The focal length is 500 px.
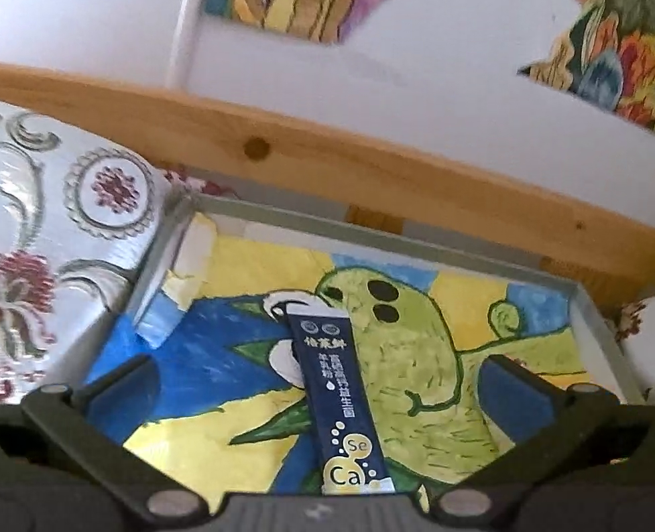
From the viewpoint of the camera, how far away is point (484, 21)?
0.385 m

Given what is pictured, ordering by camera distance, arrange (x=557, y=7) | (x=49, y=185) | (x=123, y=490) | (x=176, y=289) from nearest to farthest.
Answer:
(x=123, y=490)
(x=49, y=185)
(x=176, y=289)
(x=557, y=7)

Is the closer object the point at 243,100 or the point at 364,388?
the point at 364,388

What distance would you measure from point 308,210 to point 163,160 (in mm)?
124

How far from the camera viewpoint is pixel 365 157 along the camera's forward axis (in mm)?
376

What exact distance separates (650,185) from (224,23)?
18.15 inches

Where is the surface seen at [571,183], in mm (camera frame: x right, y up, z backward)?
(246, 80, -452)

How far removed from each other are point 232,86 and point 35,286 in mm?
259

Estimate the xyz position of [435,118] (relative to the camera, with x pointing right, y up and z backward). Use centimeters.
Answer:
(9.8, 13.2, -42.8)

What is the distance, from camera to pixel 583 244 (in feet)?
1.323

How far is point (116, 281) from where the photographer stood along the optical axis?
27.1 cm

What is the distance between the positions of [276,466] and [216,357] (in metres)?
0.079

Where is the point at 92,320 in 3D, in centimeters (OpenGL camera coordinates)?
(-12.8, -3.1, -24.9)

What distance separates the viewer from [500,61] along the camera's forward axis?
0.402 m

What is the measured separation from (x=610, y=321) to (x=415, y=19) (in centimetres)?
32.3

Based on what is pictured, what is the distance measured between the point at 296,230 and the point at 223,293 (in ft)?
0.265

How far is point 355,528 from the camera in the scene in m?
0.057

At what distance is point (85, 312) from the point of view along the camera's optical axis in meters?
0.248

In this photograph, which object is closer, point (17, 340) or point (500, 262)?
point (17, 340)

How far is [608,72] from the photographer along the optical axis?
0.400 m

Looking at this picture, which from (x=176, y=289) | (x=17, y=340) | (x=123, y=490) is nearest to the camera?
(x=123, y=490)

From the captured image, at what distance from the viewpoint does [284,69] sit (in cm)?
40.9

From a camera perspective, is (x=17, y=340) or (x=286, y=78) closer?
(x=17, y=340)
